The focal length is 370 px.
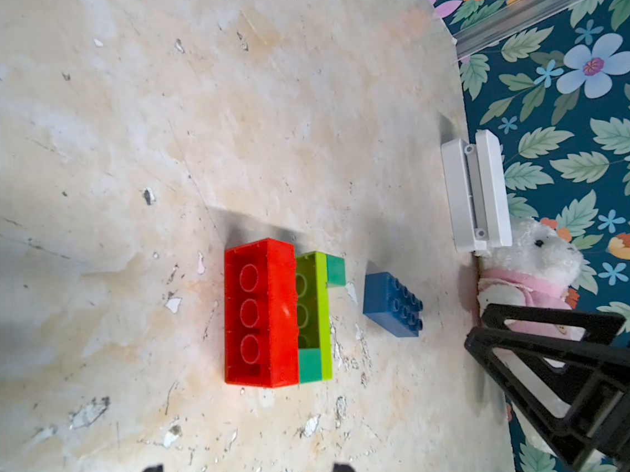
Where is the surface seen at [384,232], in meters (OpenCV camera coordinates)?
(0.059, 0.000, 0.358)

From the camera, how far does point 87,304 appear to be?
0.413ft

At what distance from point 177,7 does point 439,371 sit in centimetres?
39.2

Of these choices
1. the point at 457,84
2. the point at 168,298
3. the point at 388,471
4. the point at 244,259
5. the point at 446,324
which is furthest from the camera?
the point at 457,84

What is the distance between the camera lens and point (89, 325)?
125mm

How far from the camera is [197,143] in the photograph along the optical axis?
18.7cm

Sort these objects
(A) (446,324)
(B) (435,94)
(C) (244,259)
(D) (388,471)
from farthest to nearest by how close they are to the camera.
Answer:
(B) (435,94) > (A) (446,324) > (D) (388,471) > (C) (244,259)

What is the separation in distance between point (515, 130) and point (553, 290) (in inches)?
12.52

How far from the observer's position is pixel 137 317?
0.142 meters

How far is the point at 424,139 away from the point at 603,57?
0.397 m

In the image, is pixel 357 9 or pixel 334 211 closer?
pixel 334 211

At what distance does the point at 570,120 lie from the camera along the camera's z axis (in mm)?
721

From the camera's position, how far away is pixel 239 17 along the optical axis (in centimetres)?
23.7

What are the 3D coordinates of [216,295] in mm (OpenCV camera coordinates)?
(-50, 29, 178)

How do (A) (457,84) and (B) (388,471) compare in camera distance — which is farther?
(A) (457,84)

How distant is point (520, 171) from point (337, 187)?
57.5 cm

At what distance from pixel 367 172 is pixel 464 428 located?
0.314 metres

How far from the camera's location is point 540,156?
29.14 inches

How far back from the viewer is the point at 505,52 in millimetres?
780

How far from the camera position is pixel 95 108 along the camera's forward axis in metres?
0.144

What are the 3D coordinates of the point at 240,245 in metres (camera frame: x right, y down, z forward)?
(-0.042, 0.006, 0.199)

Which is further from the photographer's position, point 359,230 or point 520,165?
point 520,165

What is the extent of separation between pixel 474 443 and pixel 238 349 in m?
0.424
